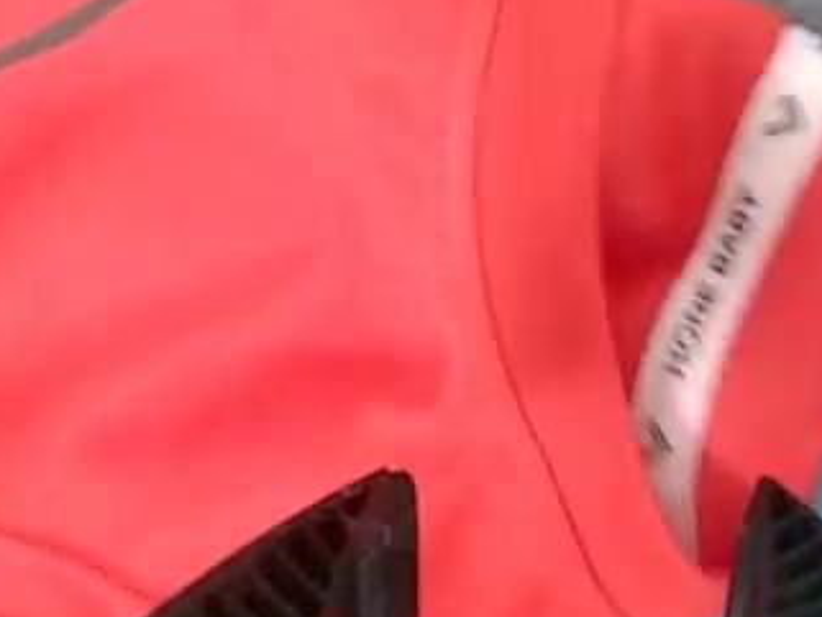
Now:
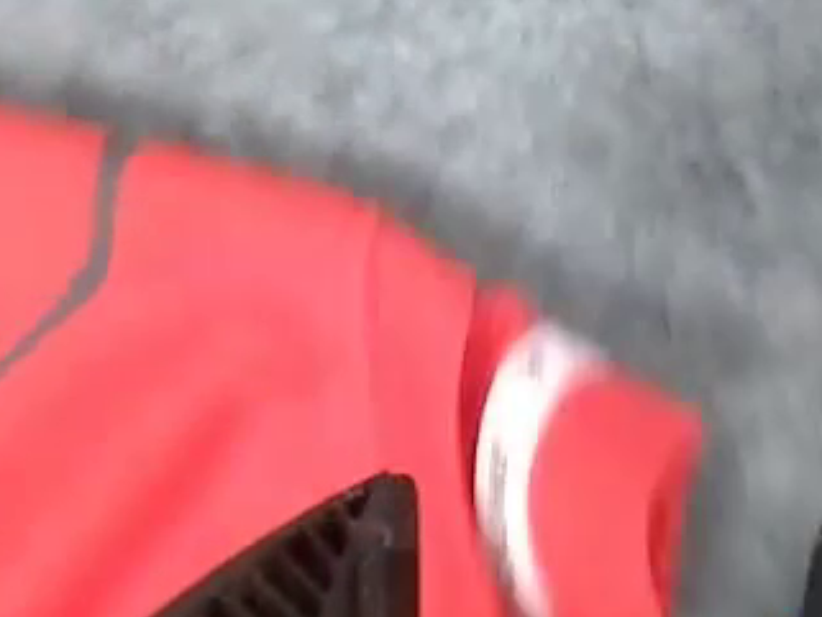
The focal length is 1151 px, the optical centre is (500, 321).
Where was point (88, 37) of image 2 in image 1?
out of view
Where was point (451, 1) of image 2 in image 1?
out of view
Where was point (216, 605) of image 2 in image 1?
on the gripper
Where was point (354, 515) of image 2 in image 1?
on the gripper
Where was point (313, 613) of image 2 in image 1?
on the gripper
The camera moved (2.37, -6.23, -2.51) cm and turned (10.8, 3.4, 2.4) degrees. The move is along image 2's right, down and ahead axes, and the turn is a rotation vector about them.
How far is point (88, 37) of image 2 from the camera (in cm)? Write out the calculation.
Same point in image 1: out of view, so can't triangulate
Estimated depth: about 16.6 cm
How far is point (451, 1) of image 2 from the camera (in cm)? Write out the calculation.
Same point in image 1: out of view, so can't triangulate
Estimated depth: about 16.8 cm
